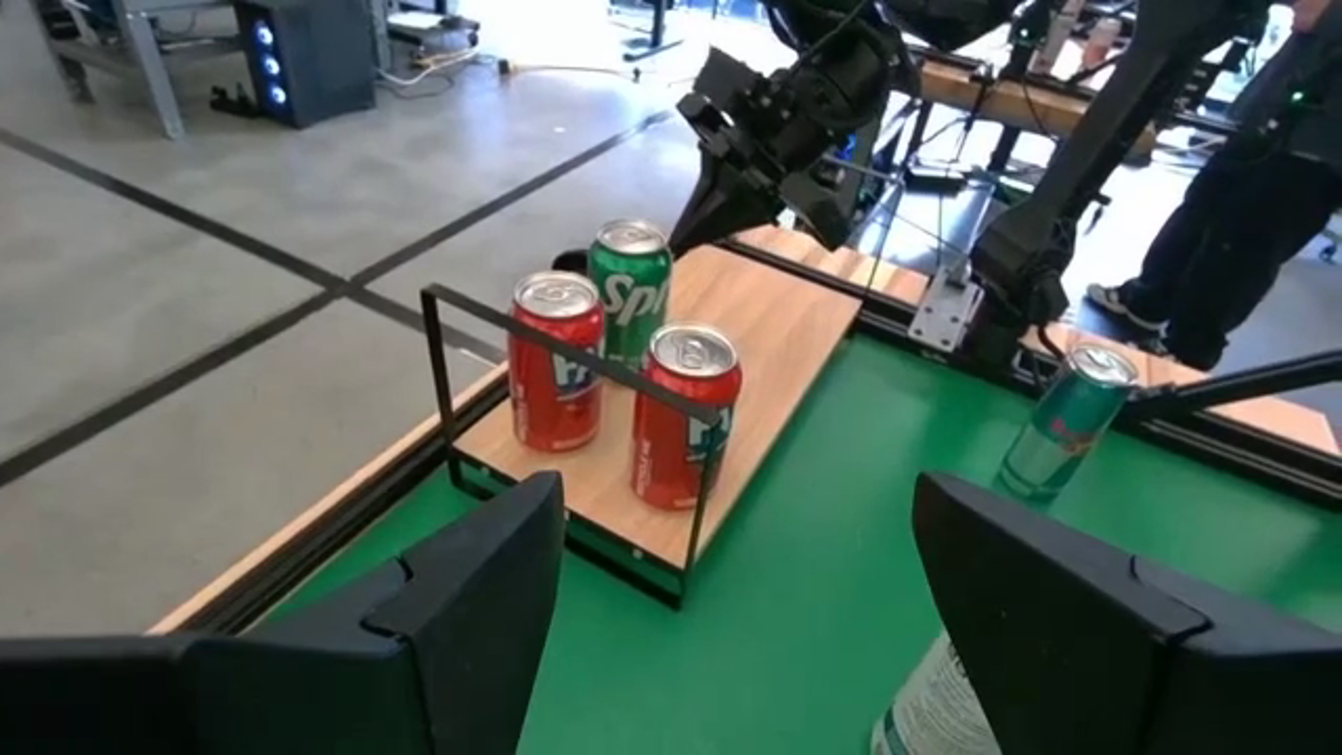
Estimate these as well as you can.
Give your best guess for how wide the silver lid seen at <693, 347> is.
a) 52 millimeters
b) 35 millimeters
a
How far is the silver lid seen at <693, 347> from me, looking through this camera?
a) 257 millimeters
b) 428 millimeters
b
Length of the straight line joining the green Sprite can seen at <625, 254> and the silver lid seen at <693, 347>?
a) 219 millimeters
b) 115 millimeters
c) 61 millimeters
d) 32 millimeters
b
